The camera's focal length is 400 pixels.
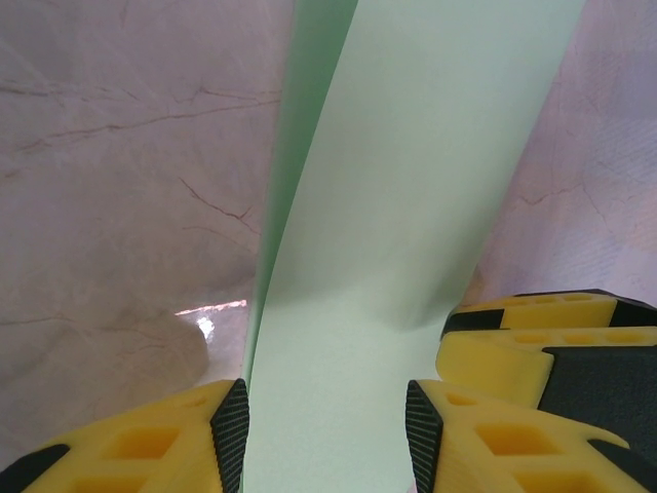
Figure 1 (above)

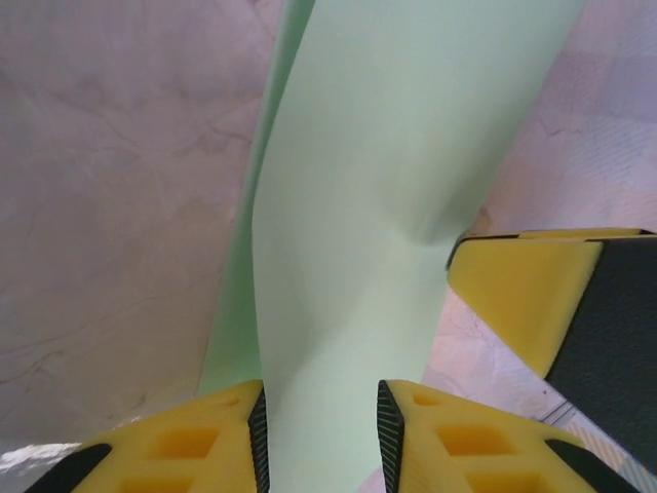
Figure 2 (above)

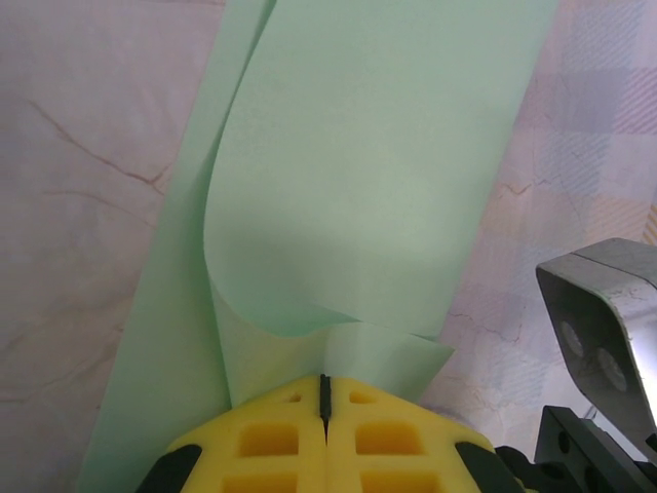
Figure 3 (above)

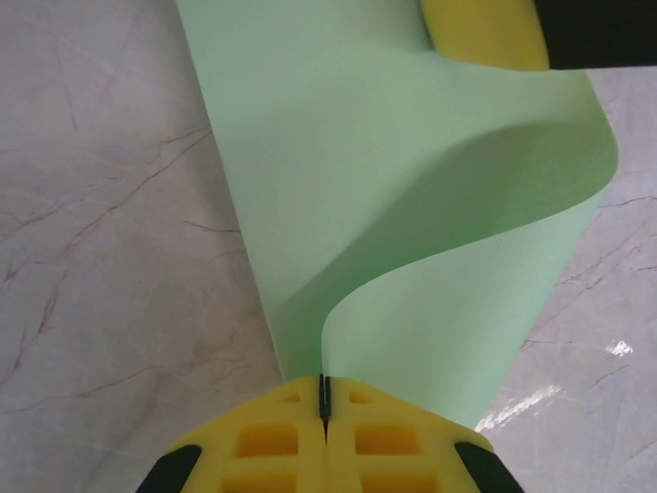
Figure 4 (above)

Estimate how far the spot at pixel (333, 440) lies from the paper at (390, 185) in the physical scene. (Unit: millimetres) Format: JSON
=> {"answer_mm": 61}
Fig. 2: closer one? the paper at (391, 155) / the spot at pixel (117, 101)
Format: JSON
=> {"answer": "spot at pixel (117, 101)"}
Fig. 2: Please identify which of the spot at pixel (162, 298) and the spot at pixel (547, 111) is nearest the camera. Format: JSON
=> {"answer": "spot at pixel (162, 298)"}
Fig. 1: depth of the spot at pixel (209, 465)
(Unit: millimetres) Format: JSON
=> {"answer_mm": 66}
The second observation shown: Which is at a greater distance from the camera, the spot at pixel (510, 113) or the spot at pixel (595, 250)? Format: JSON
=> {"answer": "spot at pixel (510, 113)"}
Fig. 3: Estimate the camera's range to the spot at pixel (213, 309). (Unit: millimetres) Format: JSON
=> {"answer_mm": 69}
